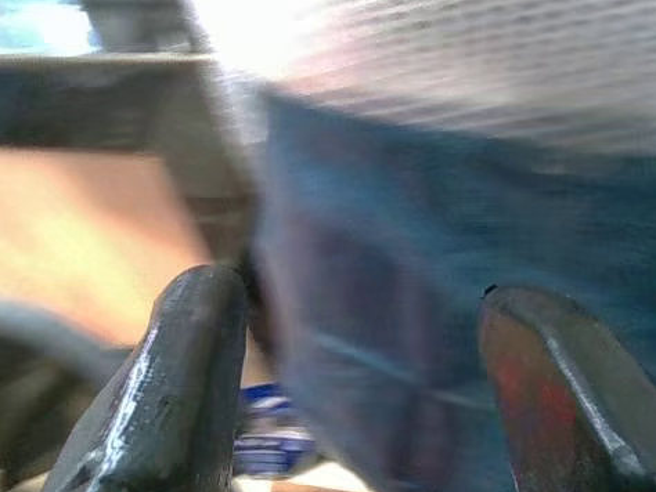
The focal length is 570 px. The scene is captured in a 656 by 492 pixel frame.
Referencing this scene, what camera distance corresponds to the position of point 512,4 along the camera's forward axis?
0.163 meters

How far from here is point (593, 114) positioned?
7.37 inches

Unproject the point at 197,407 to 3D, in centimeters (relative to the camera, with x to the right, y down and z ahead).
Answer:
(-1.5, 1.8, 6.3)

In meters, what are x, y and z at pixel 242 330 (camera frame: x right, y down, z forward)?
(-0.015, 0.015, 0.100)

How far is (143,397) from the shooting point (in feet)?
0.204

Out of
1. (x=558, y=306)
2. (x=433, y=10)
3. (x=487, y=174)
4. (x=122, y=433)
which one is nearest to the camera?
(x=122, y=433)

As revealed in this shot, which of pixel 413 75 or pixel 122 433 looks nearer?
pixel 122 433

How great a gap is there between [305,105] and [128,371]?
189 millimetres

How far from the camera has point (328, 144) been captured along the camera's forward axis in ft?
0.828

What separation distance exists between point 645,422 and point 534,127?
0.153 meters

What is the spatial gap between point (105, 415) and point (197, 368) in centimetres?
1.1

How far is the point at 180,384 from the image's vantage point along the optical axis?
0.064 meters

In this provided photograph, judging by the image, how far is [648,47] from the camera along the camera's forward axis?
0.163 meters

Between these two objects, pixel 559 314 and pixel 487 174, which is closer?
pixel 559 314

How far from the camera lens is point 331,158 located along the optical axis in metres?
0.259

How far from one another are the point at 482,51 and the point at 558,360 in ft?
0.445

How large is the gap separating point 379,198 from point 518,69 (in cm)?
9.4

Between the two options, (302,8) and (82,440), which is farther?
(302,8)

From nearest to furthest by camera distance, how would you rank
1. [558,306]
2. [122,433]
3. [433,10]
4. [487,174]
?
[122,433], [558,306], [433,10], [487,174]

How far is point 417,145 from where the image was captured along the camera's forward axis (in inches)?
8.75

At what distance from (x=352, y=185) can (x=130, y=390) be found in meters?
0.211

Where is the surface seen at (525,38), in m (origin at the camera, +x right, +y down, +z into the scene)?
(0.060, -0.063, 0.171)

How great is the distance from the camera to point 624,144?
0.194 m
